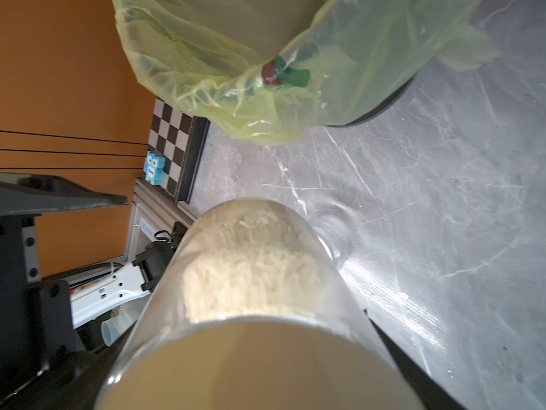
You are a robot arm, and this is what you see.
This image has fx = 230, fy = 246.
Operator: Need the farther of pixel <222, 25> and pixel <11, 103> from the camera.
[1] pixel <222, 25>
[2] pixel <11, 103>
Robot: 2
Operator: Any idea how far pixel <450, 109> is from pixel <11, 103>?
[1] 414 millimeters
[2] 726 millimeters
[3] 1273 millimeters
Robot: 2
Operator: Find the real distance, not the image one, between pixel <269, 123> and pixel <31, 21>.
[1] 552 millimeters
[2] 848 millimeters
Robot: 1
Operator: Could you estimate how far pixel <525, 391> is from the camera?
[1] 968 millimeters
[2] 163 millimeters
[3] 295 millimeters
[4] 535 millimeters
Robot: 3
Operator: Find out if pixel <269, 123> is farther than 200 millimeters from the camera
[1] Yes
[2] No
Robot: 2
